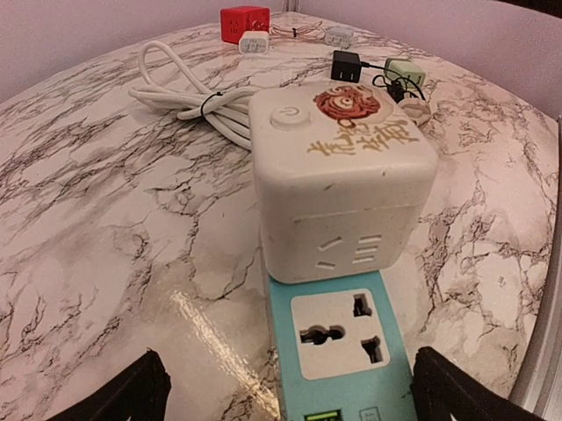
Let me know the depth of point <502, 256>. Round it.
approx. 0.17 m

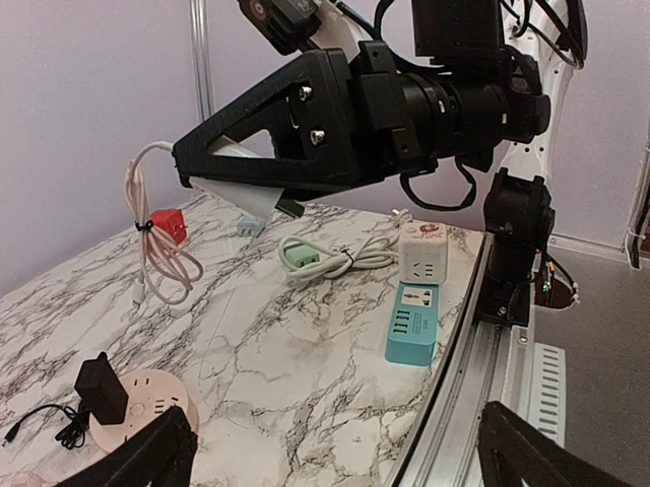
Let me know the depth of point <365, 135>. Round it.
approx. 0.14 m

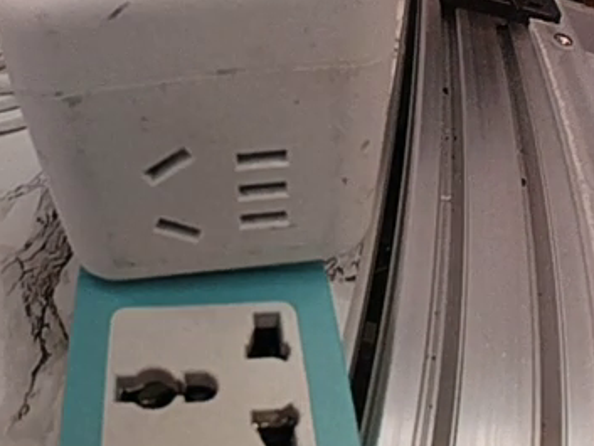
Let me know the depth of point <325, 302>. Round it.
approx. 0.10 m

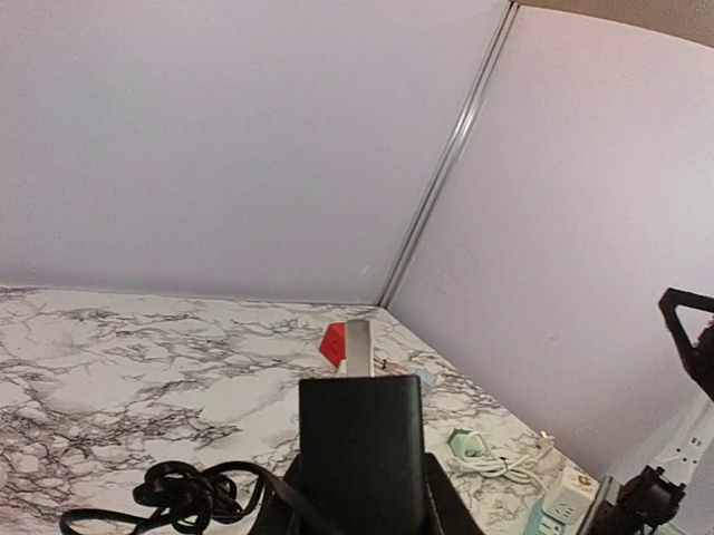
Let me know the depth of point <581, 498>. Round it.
approx. 0.38 m

